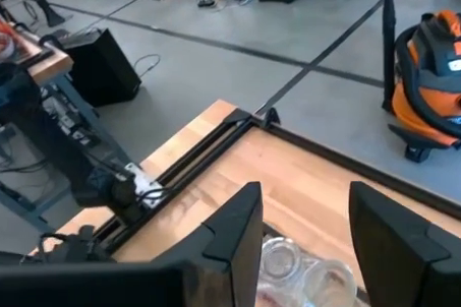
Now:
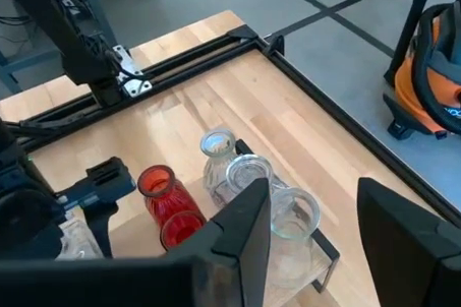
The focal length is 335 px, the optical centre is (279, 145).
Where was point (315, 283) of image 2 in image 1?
out of view
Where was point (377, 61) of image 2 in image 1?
[370, 96]
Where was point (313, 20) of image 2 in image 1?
[299, 79]
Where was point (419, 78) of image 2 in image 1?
[415, 99]
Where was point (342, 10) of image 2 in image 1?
[323, 61]
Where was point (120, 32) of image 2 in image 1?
[130, 149]
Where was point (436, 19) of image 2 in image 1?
[410, 43]
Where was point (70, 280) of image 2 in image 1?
on the gripper
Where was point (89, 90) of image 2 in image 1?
[112, 214]
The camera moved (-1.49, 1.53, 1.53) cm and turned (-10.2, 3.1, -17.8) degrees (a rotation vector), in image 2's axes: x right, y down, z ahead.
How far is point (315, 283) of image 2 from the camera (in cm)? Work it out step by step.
Match in image 1: out of view, so can't triangulate
Estimated depth ≈ 51.5 cm
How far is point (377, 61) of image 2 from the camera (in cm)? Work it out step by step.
Match in image 1: (370, 96)
Lens distortion: small
Corrected for the turn = (370, 96) rotated by (10.2, -3.1, 17.8) degrees = (374, 64)
Parallax in x = 374 − 377 = -3 px, too small to triangulate
Estimated depth ≈ 214.6 cm
